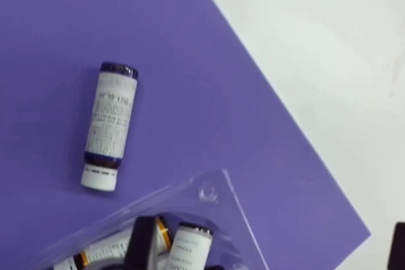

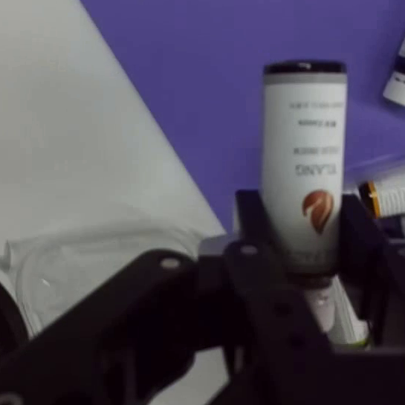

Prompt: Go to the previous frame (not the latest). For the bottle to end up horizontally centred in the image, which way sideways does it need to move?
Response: right

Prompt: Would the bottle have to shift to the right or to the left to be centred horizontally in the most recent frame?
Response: left

